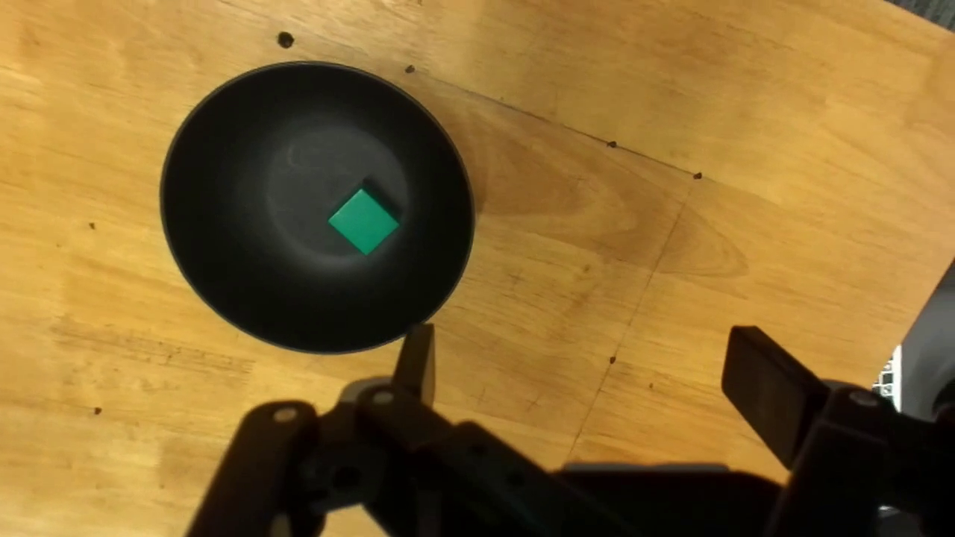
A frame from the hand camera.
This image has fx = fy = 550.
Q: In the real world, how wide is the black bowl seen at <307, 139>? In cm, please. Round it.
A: 17 cm
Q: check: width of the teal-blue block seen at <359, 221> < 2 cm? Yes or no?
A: no
